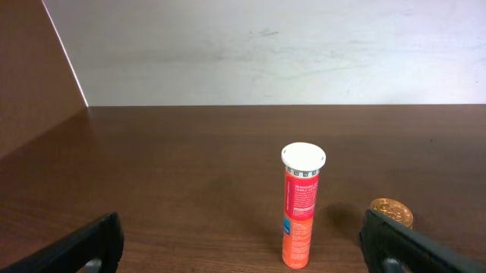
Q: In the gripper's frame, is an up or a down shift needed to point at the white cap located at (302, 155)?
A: down
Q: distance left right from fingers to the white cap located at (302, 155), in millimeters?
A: right by 45 millimeters
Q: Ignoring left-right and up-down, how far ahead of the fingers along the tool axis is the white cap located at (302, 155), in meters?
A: 0.09 meters
